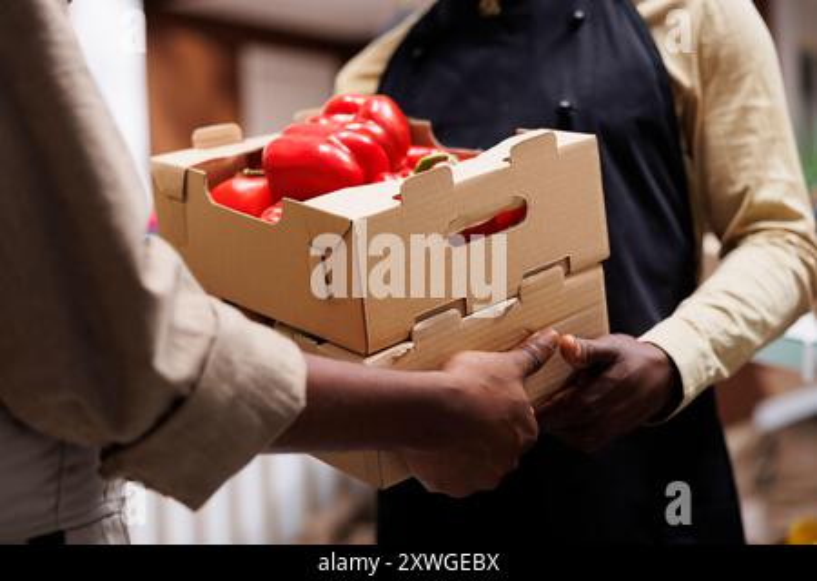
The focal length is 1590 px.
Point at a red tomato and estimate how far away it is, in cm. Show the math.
Pixel: (244, 193)
Endpoints: (211, 193), (271, 195)
Apparent size = √((271 - 211)² + (195 - 193)²) = 60 px
Real size ≈ 6.1 cm
Distance = focal length · real size / apparent size = 1590 · 6.1 / 60 = 161.7 cm
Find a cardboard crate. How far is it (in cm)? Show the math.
Pixel: (382, 213)
Endpoints: (175, 246), (603, 213)
Apparent size = √((603 - 175)² + (246 - 213)²) = 429 px
Real size ≈ 40.9 cm
Distance = focal length · real size / apparent size = 1590 · 40.9 / 429 = 151.6 cm
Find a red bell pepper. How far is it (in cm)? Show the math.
Pixel: (349, 140)
Endpoints: (295, 124), (387, 164)
Apparent size = √((387 - 295)² + (164 - 124)²) = 100 px
Real size ≈ 10.2 cm
Distance = focal length · real size / apparent size = 1590 · 10.2 / 100 = 162.2 cm
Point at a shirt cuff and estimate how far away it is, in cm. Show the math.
Pixel: (220, 414)
Endpoints: (151, 487), (287, 340)
Apparent size = √((287 - 151)² + (487 - 340)²) = 200 px
Real size ≈ 15.9 cm
Distance = focal length · real size / apparent size = 1590 · 15.9 / 200 = 126.4 cm
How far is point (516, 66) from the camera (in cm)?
176.7
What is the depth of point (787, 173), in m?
1.714
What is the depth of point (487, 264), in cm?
150.1
